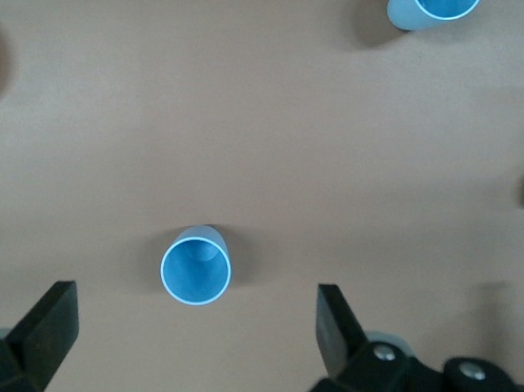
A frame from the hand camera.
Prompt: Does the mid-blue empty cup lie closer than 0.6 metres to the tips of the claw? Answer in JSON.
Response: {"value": true}

